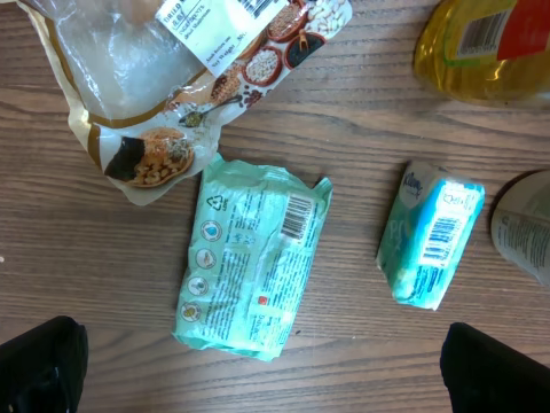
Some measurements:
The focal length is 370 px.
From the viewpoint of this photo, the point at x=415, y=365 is 0.286m away.
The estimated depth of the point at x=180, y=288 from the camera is 0.255m.
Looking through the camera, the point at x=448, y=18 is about 0.190m away.
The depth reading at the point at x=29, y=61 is 0.204m.
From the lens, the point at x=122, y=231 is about 0.239m away.
